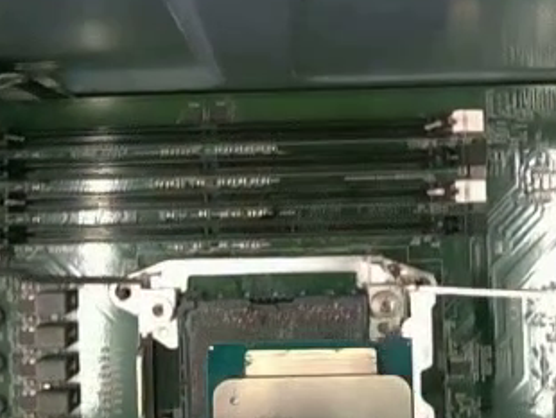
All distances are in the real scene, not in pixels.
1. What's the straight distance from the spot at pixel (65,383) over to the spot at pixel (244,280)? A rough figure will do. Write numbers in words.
Seven centimetres.
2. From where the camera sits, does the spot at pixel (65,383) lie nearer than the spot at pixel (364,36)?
No.
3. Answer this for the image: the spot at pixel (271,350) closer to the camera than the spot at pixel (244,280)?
Yes.
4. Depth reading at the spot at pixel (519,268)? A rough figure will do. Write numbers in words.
Twenty-three centimetres.
